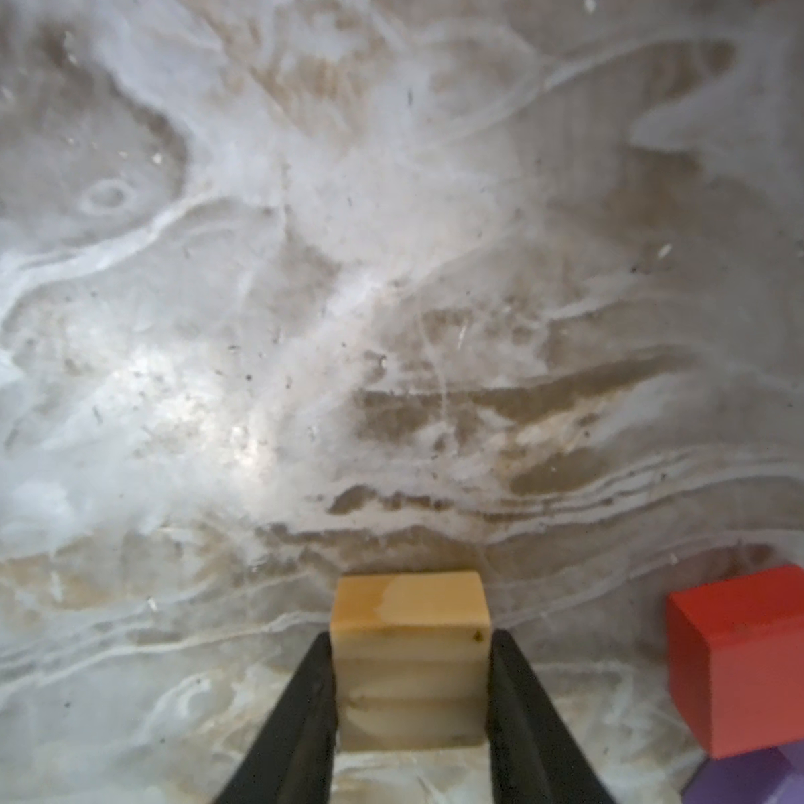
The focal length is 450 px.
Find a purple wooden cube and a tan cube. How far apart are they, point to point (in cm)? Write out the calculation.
Purple wooden cube: pixel (800, 772), depth ≈ 9.9 cm
Tan cube: pixel (407, 624), depth ≈ 8.4 cm
Gap across the image ≈ 9.4 cm
Depth gap = 9.9 - 8.4 = 1.5 cm
Total distance = √(gap across the image² + depth gap²) = √(9.4² + 1.5²) = 9.5 cm
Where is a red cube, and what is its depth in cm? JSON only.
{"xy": [765, 629], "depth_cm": 8.9}
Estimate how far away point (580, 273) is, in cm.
8.4
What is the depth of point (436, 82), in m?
0.075
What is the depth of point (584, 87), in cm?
7.7
